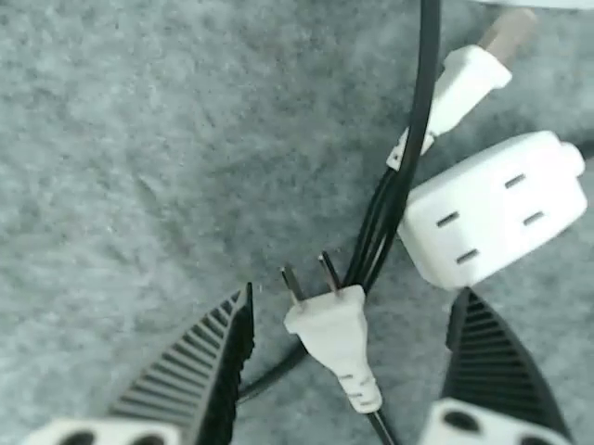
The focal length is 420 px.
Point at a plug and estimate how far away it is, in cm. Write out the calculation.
Position in the image: (329, 322)
Edges: (301, 340), (367, 329)
Span in the image = √((367 - 301)² + (340 - 329)²) = 67 px
Physical span ≈ 2.0 cm
Depth = focal length × physical span / span in the image = 420 × 2.0 / 67 = 12.5 cm
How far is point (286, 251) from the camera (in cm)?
14.0
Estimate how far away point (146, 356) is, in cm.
14.3
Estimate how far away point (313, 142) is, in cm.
13.6
